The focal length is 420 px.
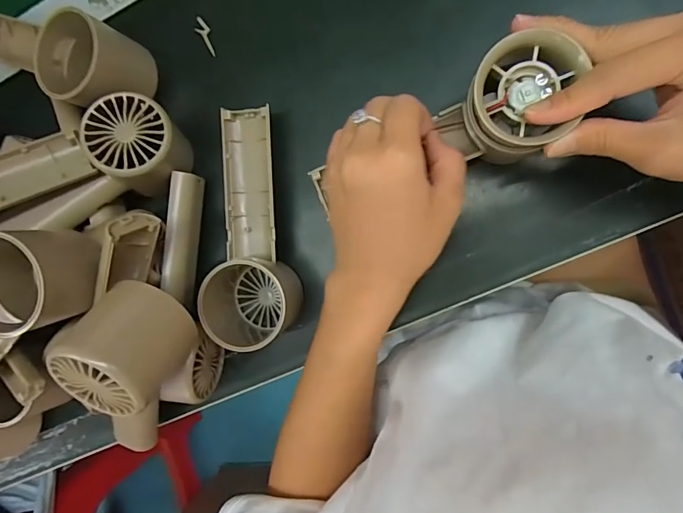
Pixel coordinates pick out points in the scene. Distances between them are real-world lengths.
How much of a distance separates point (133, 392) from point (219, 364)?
0.105m

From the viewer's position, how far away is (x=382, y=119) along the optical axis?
0.229 meters

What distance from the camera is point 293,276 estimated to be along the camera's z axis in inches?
11.86

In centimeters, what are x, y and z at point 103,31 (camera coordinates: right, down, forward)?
(-16.5, -15.5, 29.2)

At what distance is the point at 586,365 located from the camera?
0.218m

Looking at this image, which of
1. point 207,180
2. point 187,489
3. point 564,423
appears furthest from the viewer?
point 187,489

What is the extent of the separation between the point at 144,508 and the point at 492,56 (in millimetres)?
1503

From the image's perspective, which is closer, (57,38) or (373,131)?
(373,131)

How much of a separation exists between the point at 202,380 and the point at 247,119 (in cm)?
18.1

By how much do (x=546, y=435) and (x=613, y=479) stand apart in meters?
0.034

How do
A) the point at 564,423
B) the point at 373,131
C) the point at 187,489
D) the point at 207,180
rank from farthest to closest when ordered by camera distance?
1. the point at 187,489
2. the point at 207,180
3. the point at 373,131
4. the point at 564,423

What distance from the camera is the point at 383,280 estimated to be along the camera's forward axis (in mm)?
235

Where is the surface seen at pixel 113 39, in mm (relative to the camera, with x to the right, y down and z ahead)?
(-160, -153, 297)

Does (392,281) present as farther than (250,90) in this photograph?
No

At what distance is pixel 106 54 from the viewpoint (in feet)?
0.974

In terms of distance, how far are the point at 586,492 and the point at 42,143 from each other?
34.2cm

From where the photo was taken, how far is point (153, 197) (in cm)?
31.5

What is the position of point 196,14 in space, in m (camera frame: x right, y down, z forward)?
(-0.107, -0.178, 0.310)

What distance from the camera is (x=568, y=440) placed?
176 millimetres

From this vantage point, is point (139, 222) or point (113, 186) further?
point (113, 186)

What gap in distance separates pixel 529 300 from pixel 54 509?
0.875 m

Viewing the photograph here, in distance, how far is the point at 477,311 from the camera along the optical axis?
35.3 cm

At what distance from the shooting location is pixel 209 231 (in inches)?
12.51
